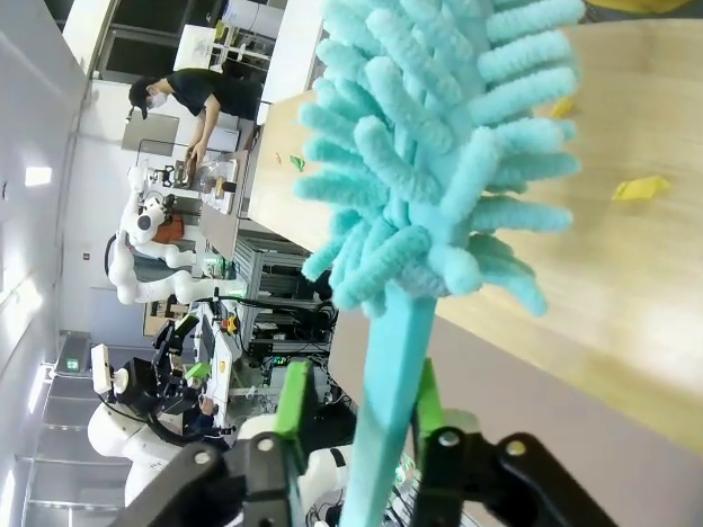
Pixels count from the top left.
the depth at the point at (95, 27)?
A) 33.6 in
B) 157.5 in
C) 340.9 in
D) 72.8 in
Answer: B
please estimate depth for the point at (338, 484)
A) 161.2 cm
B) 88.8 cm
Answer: B
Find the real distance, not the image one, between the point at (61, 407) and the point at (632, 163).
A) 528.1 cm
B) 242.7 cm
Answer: A
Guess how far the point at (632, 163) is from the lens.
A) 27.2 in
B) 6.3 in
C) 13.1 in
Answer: B
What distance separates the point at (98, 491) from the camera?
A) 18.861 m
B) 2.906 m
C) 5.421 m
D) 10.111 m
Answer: B
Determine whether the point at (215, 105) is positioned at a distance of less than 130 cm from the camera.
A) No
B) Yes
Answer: A
